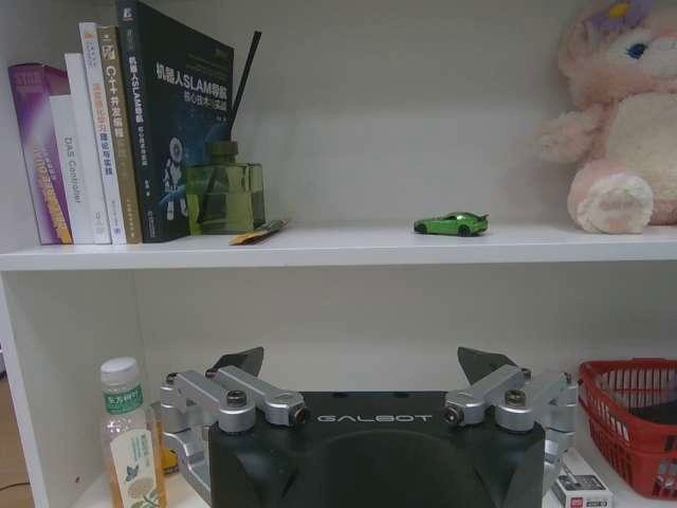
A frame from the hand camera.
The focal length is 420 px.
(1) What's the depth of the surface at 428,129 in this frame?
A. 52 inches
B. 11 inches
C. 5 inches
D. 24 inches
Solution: D
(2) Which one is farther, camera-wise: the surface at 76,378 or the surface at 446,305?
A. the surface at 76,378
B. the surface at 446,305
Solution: B
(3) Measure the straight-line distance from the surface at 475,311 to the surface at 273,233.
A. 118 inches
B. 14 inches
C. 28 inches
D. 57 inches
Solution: B
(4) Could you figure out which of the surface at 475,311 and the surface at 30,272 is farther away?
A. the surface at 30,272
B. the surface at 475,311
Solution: B
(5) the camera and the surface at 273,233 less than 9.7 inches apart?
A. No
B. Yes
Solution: A
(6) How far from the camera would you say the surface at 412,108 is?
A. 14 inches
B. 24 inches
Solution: B
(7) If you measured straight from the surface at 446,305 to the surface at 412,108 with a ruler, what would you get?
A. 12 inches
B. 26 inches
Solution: A
